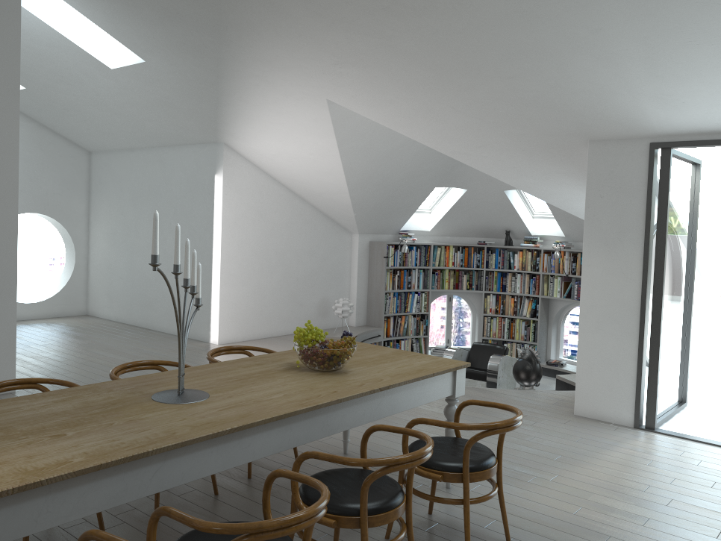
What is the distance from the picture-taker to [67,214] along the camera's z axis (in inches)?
408

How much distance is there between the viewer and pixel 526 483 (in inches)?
171

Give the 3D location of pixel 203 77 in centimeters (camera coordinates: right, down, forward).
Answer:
(-164, -202, 687)

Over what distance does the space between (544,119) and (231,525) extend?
184 inches

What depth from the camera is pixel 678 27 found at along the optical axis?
4.20 metres

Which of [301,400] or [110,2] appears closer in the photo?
[301,400]

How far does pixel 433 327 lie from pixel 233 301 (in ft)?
64.1

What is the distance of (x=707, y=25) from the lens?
13.5 feet

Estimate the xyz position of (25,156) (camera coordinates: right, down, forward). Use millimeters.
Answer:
(-4980, -1696, 9784)

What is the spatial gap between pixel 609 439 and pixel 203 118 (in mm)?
5630

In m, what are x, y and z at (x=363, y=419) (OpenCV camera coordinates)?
(0.01, 0.77, 3.42)

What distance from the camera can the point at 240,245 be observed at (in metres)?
8.78

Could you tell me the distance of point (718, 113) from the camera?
4.92m

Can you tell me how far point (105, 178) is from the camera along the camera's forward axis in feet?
33.7

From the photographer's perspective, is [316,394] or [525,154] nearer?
[316,394]

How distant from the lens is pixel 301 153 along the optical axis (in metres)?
8.01

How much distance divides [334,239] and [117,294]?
3.43 metres

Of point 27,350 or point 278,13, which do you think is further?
point 27,350

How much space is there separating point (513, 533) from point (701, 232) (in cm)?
2033

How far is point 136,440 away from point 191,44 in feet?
15.6

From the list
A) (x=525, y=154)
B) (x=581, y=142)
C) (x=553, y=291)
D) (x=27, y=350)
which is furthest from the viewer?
(x=553, y=291)

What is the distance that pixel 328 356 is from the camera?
3.61 m

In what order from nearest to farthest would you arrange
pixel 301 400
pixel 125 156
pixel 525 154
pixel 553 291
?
pixel 301 400 → pixel 525 154 → pixel 125 156 → pixel 553 291
